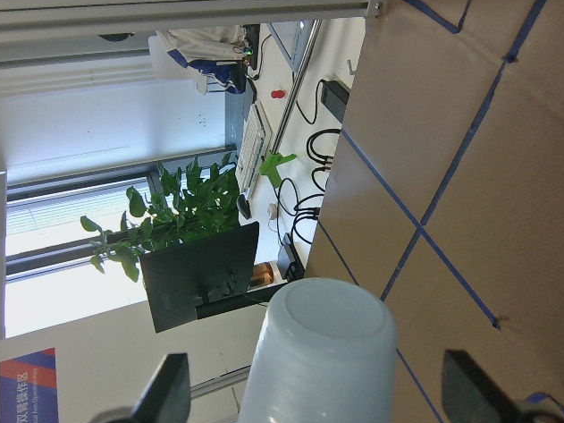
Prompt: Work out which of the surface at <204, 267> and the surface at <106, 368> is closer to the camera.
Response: surface at <204, 267>

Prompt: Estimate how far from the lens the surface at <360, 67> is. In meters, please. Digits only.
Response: 0.637

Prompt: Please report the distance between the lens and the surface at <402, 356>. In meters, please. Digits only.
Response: 0.711

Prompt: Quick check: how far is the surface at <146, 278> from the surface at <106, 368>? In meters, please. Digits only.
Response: 1.659

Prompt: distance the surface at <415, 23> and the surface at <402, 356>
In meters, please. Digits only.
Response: 0.521

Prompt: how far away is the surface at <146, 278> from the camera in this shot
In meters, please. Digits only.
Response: 1.062

